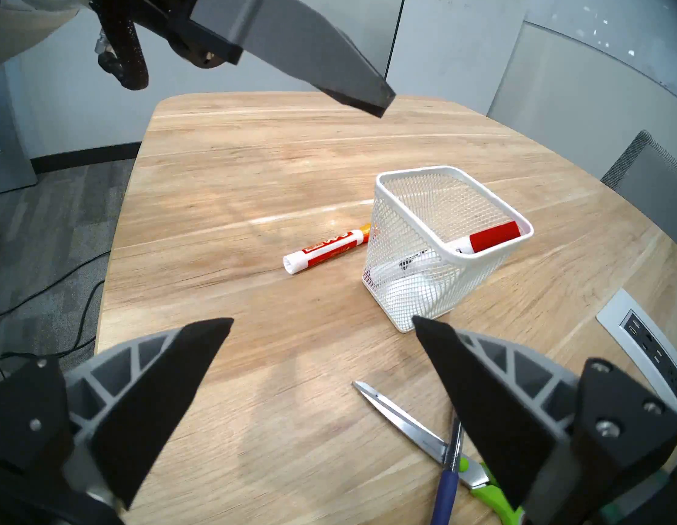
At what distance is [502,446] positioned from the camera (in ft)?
0.214

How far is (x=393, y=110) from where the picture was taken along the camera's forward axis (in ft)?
2.422

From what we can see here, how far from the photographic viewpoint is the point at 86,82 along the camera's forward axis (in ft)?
4.177

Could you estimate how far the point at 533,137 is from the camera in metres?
2.341

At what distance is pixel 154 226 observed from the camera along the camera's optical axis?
29.3 centimetres

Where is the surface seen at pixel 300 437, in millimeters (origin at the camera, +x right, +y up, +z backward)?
(-24, -115, -187)

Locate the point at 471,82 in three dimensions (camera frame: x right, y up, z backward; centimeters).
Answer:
(110.2, 146.6, -222.3)

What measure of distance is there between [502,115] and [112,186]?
3109 millimetres

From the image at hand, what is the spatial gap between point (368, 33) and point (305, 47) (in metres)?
2.262

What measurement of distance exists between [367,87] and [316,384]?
0.192m

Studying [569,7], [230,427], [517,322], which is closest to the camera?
[230,427]

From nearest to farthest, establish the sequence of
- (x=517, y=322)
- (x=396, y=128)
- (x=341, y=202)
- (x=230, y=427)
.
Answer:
(x=230, y=427)
(x=517, y=322)
(x=341, y=202)
(x=396, y=128)

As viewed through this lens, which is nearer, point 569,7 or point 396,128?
point 396,128

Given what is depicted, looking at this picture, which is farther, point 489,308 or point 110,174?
point 110,174

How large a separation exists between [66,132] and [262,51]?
84.82 inches

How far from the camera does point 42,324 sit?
0.856 metres

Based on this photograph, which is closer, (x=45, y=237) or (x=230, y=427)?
(x=230, y=427)

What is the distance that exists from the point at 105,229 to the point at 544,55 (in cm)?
328.8

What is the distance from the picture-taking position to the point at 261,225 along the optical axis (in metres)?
0.326

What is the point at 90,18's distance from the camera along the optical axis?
1.059 m

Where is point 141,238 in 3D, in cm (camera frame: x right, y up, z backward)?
(-20.1, 2.3, -27.8)

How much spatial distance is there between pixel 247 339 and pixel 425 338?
161 mm

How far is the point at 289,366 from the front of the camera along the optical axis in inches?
8.66
